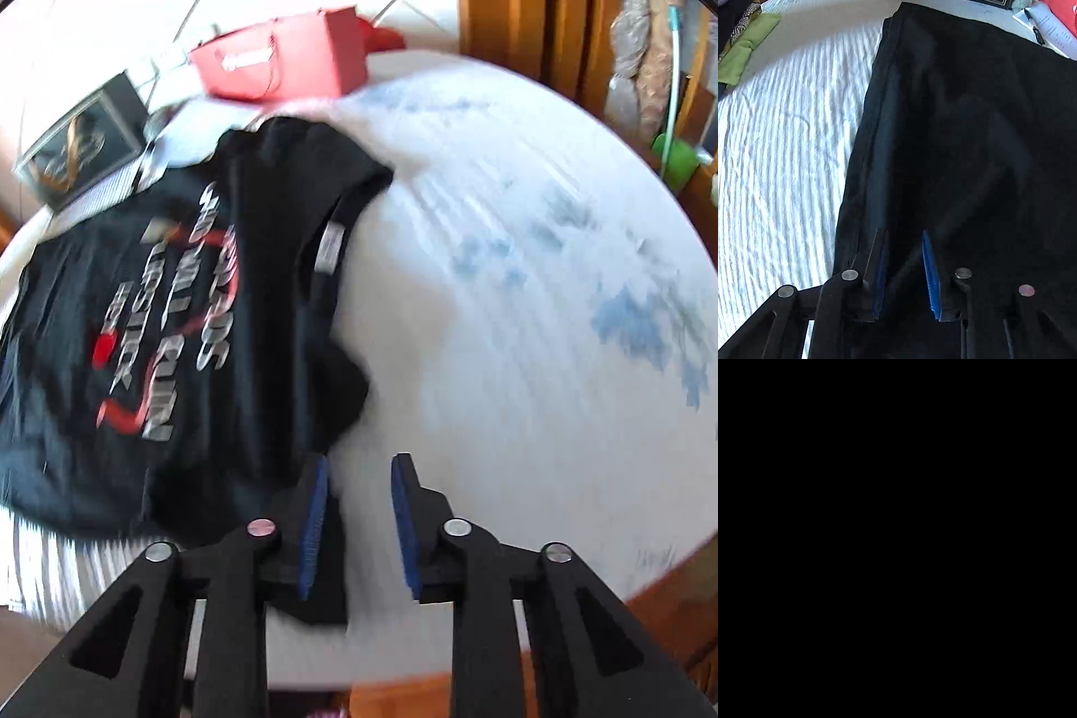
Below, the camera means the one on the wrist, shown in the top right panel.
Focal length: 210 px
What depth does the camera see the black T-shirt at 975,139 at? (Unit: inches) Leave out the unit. 7
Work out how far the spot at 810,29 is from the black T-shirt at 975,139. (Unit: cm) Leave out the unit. 30
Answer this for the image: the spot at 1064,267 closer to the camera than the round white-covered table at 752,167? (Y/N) Y
